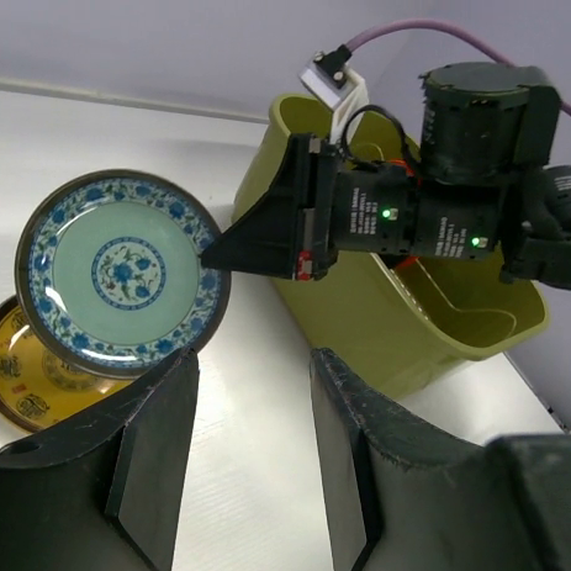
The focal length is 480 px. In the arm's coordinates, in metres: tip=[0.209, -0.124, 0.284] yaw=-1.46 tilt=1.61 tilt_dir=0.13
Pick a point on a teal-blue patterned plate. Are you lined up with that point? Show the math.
Teal-blue patterned plate: pixel (115, 290)
Going straight down, the gripper lands at: (75, 560)
Offset right in the picture ≈ -0.032 m, after correcting for the viewing angle (in raw pixels, the point is right of the landing spot)
Offset up in the picture ≈ 0.153 m
Picture right, in the arm's axes = (cos(yaw), sin(yaw)) = (cos(-1.46), sin(-1.46)) = (0.111, -0.994)
Picture up, in the arm's axes = (-sin(yaw), cos(yaw)) = (0.994, 0.111)
Move = offset right * picture right + offset up * picture up = -0.032 * (0.111, -0.994) + 0.153 * (0.994, 0.111) = (0.149, 0.049) m
Goal = tip + move = (0.209, -0.124) + (0.149, 0.049) = (0.358, -0.075) m
Length of the move = sqrt(0.149^2 + 0.049^2) = 0.157 m
Lined up (within 0.02 m)? 0.157 >= 0.02, so no
